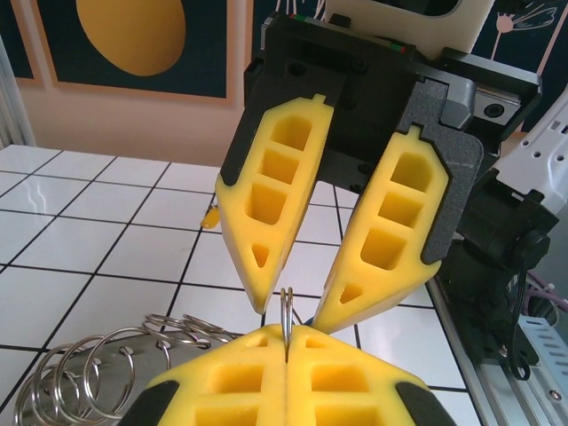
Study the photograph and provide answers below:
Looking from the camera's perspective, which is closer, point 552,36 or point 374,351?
point 374,351

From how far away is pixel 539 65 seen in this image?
59.4 cm

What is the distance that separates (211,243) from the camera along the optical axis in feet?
1.538

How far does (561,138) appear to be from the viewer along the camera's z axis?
12.45 inches

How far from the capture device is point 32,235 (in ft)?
1.461

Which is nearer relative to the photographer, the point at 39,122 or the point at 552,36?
the point at 552,36

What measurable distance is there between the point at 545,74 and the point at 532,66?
29 mm

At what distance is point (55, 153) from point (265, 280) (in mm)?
684

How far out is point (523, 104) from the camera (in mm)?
113

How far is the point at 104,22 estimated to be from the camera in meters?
0.579

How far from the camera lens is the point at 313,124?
0.106 meters

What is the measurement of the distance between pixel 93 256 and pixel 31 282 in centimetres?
6.8

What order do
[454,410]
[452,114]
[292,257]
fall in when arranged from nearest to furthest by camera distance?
1. [452,114]
2. [454,410]
3. [292,257]

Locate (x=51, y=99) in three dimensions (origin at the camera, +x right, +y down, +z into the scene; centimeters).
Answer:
(-43.3, -21.6, 65.1)

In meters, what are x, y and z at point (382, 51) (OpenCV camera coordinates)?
(0.032, -0.052, 0.112)

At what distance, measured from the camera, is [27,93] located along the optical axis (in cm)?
64.7

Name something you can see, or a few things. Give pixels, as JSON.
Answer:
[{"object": "keyring", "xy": [286, 304]}]

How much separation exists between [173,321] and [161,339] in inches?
1.46
